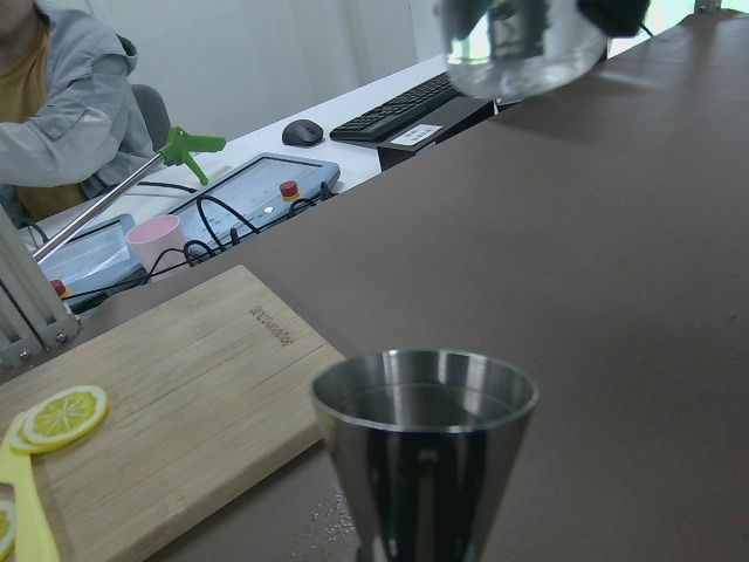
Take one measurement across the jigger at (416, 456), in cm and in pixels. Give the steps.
True size ≈ 5.5 cm
Opposite edges: (330, 456), (517, 456)
Apparent size = 517 − 330 = 187 px
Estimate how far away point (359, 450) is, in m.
0.15
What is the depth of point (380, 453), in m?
0.15
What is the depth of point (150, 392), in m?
0.42
